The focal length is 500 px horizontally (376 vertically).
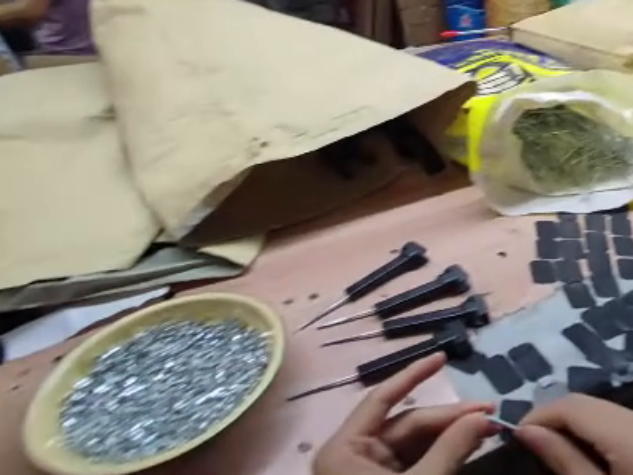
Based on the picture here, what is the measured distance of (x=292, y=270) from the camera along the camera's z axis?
2.069 ft

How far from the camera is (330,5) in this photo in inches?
143.59

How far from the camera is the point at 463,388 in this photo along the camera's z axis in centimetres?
45.4

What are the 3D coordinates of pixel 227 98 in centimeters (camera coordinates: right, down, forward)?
(-13.9, -28.0, 79.7)

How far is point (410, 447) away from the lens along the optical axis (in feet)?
1.100

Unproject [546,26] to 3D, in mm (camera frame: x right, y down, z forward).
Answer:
(447, -554, 847)

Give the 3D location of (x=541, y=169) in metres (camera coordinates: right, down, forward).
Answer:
(0.323, -0.119, 0.683)

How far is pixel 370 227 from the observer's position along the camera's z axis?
652 millimetres

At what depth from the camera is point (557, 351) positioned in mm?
451

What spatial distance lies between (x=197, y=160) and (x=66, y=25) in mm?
1532

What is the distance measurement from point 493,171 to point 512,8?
6.997ft

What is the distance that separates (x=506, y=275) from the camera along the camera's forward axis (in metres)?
0.541

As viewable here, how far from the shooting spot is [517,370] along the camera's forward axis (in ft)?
1.478

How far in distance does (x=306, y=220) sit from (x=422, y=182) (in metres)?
0.178

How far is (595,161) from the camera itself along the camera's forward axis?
2.104ft
